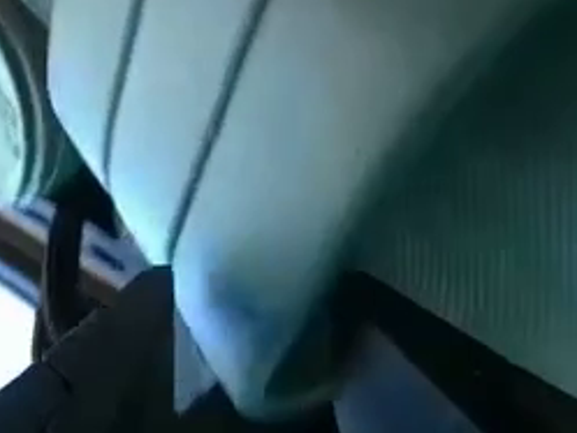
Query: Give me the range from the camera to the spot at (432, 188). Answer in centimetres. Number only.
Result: 12.9
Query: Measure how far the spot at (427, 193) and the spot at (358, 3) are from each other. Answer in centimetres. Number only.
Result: 5.4
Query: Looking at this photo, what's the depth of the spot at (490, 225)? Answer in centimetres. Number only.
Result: 13.3
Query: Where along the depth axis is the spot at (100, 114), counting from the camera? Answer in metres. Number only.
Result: 0.114
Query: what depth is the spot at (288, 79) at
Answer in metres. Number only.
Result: 0.089
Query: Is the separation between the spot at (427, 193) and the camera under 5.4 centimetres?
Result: No
